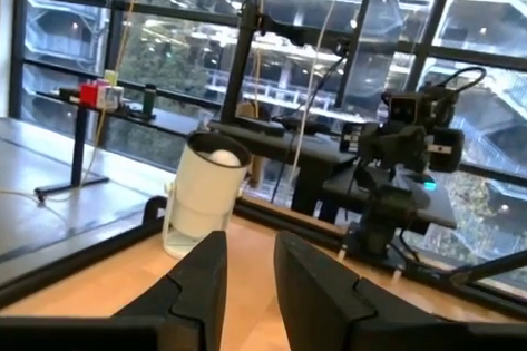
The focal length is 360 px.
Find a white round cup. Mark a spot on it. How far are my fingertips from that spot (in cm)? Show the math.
Where the fingertips would meet: pixel (247, 250), depth ≈ 11.0 cm
White round cup: pixel (205, 195), depth ≈ 53.4 cm
Ahead = object depth − fingertip depth = 53.4 − 11.0 = 42.4 cm
Right of the fingertips ≈ -2.2 cm
Down from the fingertips ≈ -0.8 cm
Straight-line distance = √(ahead² + right² + down²) = √(42.4² + (-2.2)² + (-0.8)²) = 42.5 cm
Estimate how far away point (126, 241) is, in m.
0.597
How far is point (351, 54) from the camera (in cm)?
124.5
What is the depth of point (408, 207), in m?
0.676
